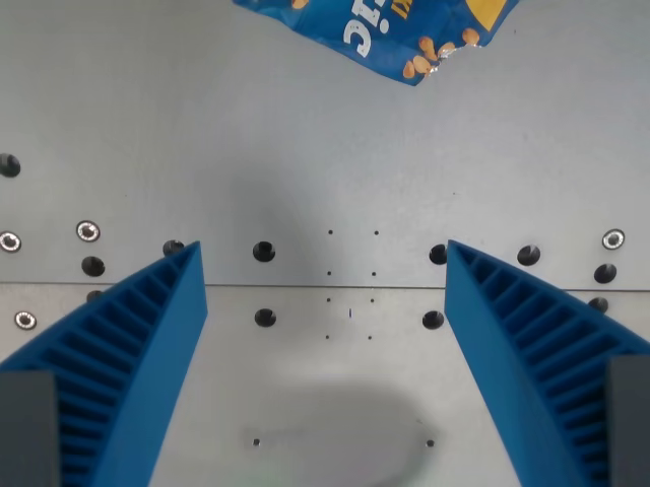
The surface at (4,217) lies at roughly 47.2 centimetres from the camera.
The camera is separated from the surface at (616,106) by 44.3 centimetres.
As the crow flies, the surface at (4,217) to the surface at (478,143) is 36.2 centimetres.
